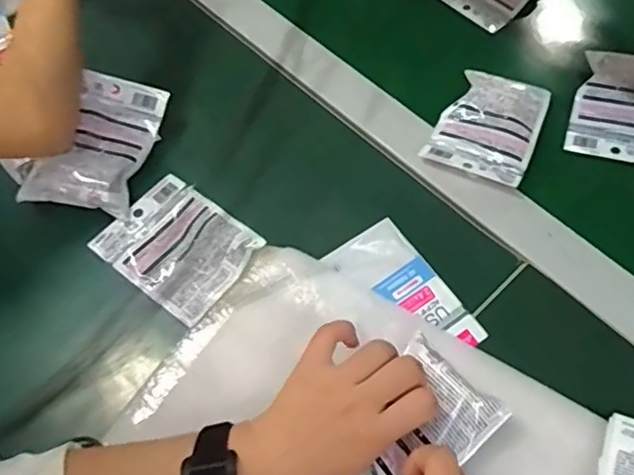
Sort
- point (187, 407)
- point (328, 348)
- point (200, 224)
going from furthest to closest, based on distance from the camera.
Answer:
1. point (200, 224)
2. point (187, 407)
3. point (328, 348)

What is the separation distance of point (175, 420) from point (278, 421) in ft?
0.39

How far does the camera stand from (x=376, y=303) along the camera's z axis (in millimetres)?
496

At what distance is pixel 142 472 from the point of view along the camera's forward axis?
0.41 meters

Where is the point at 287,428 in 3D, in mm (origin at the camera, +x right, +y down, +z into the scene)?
(-18, 122, 391)

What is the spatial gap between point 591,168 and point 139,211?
430mm

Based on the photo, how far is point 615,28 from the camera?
0.79m

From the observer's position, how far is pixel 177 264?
0.54 m

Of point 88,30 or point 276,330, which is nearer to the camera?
point 276,330

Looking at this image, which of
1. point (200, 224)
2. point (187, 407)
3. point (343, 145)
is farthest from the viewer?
point (343, 145)

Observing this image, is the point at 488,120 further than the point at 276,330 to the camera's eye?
Yes

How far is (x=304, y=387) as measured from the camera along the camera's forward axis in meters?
0.40

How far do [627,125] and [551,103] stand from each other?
0.08 meters

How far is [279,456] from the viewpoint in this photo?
0.39 metres

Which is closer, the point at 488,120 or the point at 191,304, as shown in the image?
the point at 191,304

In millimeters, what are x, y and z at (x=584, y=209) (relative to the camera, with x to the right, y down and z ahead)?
(266, -28, 570)

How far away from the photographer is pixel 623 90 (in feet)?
1.84

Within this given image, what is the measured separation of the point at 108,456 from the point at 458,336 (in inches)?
10.41

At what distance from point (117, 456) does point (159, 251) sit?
0.19 metres

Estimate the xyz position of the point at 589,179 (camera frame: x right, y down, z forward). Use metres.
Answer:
(0.268, -0.057, 0.564)

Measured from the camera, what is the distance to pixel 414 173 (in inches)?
22.20

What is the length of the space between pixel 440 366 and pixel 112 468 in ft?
0.75

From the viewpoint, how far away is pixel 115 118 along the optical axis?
59.7 centimetres
